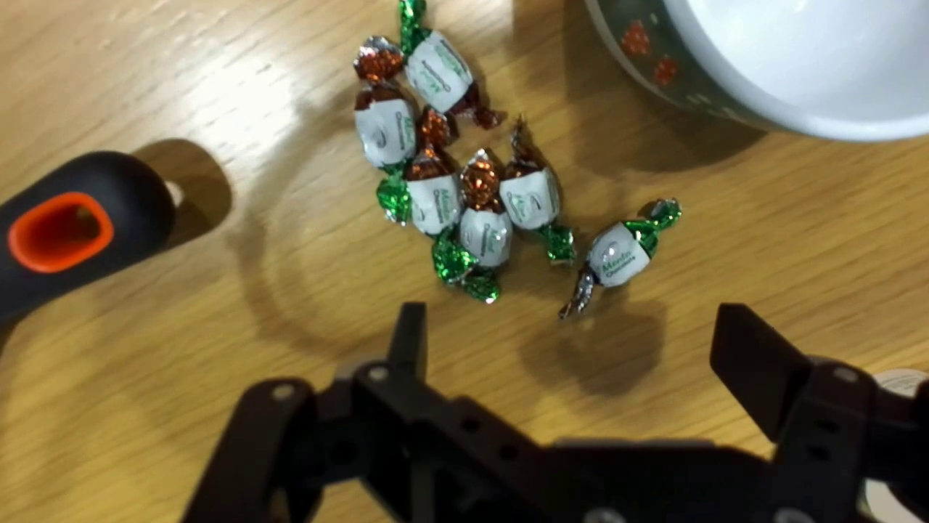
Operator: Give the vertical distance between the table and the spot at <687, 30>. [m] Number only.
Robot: 0.084
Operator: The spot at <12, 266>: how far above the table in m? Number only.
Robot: 0.036
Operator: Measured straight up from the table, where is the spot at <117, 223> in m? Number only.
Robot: 0.041
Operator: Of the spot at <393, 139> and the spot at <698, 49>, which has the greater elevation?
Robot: spot at <698, 49>
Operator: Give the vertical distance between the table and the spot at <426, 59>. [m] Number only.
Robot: 0.018
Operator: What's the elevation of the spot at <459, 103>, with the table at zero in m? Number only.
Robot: 0.016
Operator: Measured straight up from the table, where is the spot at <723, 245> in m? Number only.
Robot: 0.000
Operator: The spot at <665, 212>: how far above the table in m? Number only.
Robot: 0.018
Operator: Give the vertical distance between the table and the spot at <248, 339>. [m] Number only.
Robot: 0.000
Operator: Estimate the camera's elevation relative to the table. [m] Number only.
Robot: 0.203
